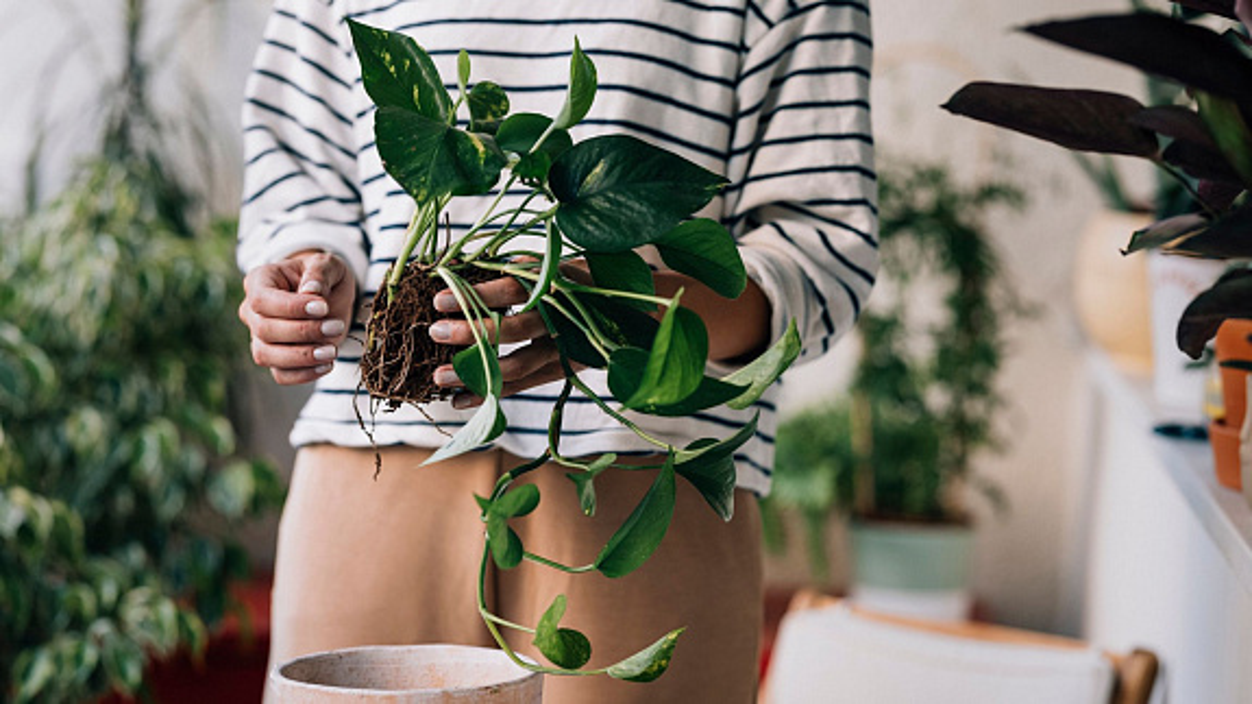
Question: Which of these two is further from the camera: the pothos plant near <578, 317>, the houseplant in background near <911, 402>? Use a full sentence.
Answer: Measured from the camera, the farther of the pothos plant near <578, 317> and the houseplant in background near <911, 402> is the houseplant in background.

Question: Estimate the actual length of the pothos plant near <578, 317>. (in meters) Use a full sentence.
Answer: Measured end to end, the pothos plant near <578, 317> is approximately 0.39 m.

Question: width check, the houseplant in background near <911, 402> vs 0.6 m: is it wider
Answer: no

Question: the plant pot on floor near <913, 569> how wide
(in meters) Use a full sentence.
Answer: The plant pot on floor near <913, 569> is approximately 0.21 m in width.

